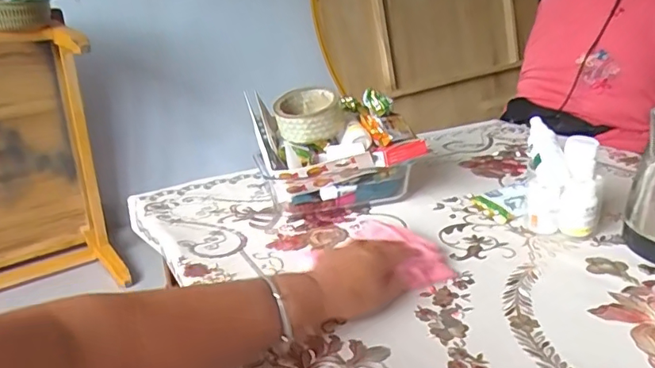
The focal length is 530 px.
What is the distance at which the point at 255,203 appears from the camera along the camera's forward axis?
774mm

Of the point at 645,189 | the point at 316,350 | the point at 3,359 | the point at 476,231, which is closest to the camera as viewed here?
the point at 3,359

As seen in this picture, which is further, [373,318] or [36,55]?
[36,55]

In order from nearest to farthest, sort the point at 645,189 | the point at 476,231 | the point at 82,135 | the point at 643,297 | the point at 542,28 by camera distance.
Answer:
the point at 643,297
the point at 645,189
the point at 476,231
the point at 542,28
the point at 82,135

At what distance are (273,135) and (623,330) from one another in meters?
0.48

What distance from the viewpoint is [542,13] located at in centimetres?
134.0

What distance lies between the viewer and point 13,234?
1.60 m

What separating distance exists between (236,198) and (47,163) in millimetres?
1120

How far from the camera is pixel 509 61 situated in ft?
8.51

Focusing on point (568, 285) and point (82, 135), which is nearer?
point (568, 285)

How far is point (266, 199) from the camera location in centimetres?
78.6

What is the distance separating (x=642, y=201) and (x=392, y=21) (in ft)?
6.81

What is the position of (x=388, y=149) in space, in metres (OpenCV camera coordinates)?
(0.081, -0.046, 0.698)

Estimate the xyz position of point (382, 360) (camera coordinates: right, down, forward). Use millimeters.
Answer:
(46, 148, 441)

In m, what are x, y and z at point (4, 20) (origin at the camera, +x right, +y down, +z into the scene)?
(-0.797, -0.404, 1.300)

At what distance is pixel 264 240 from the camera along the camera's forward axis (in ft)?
2.17

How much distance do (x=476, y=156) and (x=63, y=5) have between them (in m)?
1.19

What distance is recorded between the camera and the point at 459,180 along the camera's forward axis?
837 millimetres

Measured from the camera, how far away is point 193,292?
1.249ft

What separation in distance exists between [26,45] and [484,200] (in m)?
1.28

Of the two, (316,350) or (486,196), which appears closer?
(316,350)

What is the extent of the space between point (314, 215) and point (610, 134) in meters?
0.80

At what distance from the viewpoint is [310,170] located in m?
0.68
